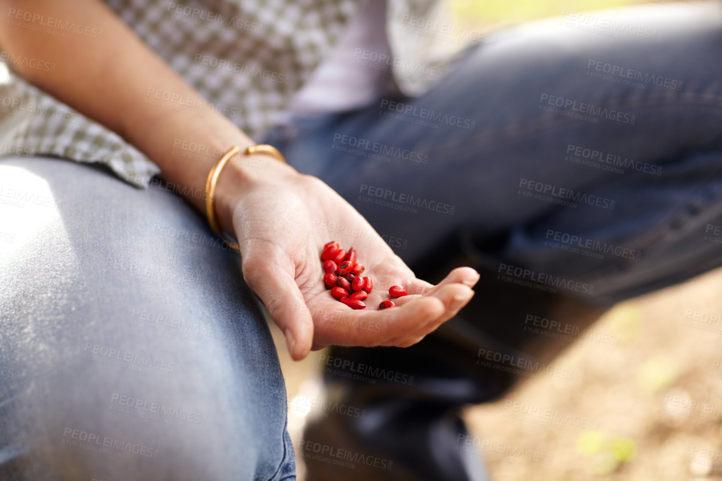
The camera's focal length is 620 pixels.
**Question:** Would a ruler show the gold bangle bracelet as wider than 2 cm? (Y/N)
**Answer:** Y.

**Question:** Looking at this photo, what's the depth of the pile of red seeds? Tell me briefly.
**Answer:** Roughly 38.1 cm from the viewpoint.

**Question:** I want to know how far the gold bangle bracelet is from the camera. Tell me briefly.
**Answer:** Maybe 40.4 cm.

**Question:** How much does the pile of red seeds measure along its longest side? Tell me briefly.
**Answer:** That's around 5.2 cm.

